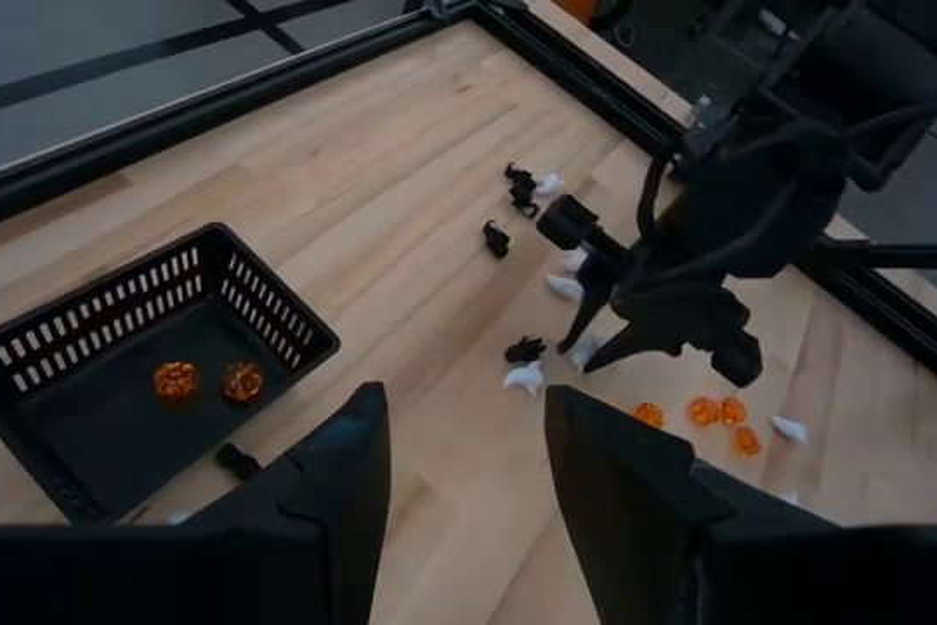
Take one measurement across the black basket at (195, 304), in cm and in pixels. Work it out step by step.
Physical span ≈ 15.8 cm
Edge pixels: (12, 452), (259, 261)
Span in pixels = √((259 - 12)² + (452 - 261)²) = 312 px
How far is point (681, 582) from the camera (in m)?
0.062
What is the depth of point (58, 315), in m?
0.289
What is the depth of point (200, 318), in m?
0.365
